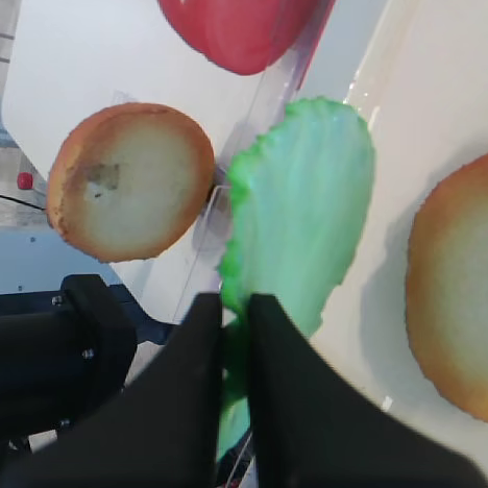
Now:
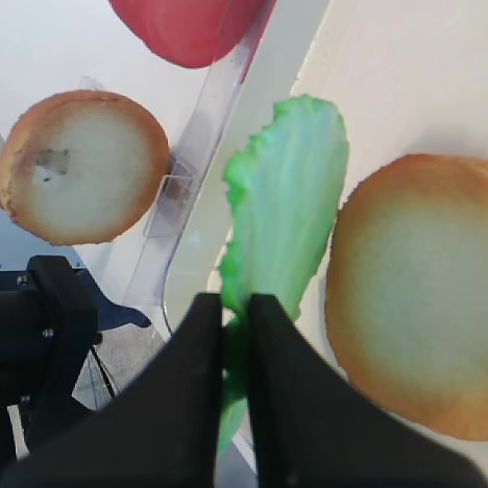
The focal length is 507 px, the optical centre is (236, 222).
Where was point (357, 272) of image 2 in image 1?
[440, 278]
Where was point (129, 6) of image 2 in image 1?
[185, 14]
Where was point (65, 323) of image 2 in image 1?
[104, 343]
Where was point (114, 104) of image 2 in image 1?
[163, 116]
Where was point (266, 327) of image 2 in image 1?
on the gripper
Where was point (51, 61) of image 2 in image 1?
[78, 78]
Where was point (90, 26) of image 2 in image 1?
[119, 42]
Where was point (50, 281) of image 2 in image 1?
[86, 300]
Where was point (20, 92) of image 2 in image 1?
[45, 111]
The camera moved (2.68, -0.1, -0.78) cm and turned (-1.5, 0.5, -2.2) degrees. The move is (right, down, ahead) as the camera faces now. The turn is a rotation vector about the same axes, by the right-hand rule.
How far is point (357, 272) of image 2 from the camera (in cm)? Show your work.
Match in image 1: (440, 278)
Lens distortion: small
Without the rotation = (440, 278) rotated by (1.5, -0.5, 2.2) degrees = (432, 272)
Shift in x = 432 - 357 = 75 px
Pixels from centre = 432 - 236 = 196 px
Depth = (focal length * move right - pixels from centre * move ahead) / shift = (507 * 2.68 - 196 * (-0.78)) / 75 = (1358.76 - (-152.88)) / 75 = 1511.64 / 75 = 20.2 cm
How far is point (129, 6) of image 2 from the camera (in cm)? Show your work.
Match in image 1: (185, 14)
Lens distortion: small
Without the rotation = (185, 14) rotated by (1.5, -0.5, 2.2) degrees = (188, -4)
Shift in x = 188 - 129 = 59 px
Pixels from centre = 188 - 236 = -48 px
Depth = (focal length * move right - pixels from centre * move ahead) / shift = (507 * 2.68 - (-48) * (-0.78)) / 59 = (1358.76 - 37.44) / 59 = 1321.32 / 59 = 22.4 cm
